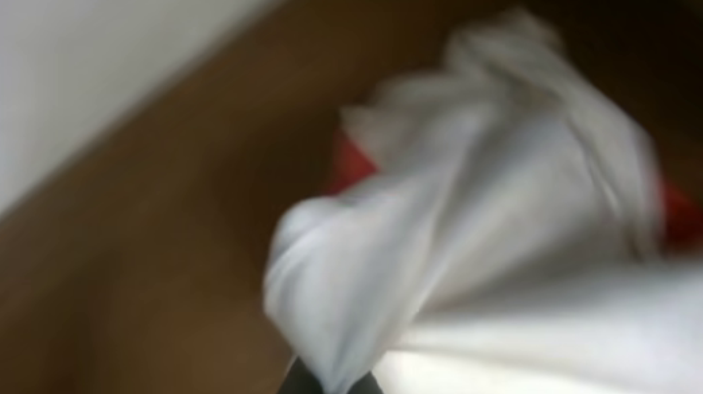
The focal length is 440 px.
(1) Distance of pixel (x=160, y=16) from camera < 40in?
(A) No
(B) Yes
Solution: (B) Yes
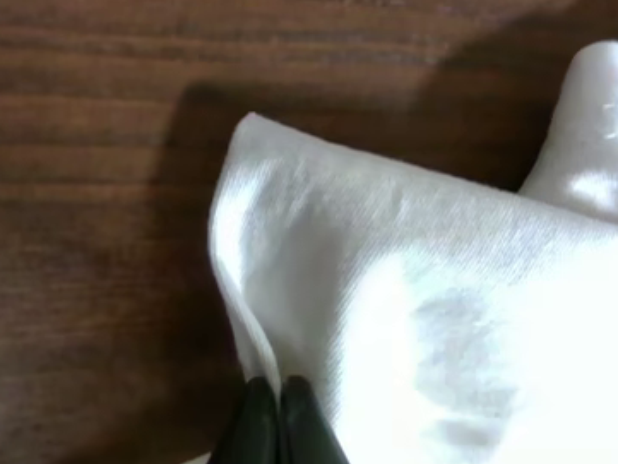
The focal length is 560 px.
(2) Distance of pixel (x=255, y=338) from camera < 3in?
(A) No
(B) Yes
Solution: (A) No
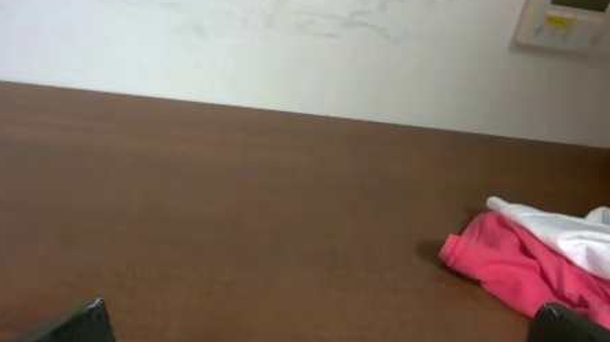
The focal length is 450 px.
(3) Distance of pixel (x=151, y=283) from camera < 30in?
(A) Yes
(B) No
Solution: (A) Yes
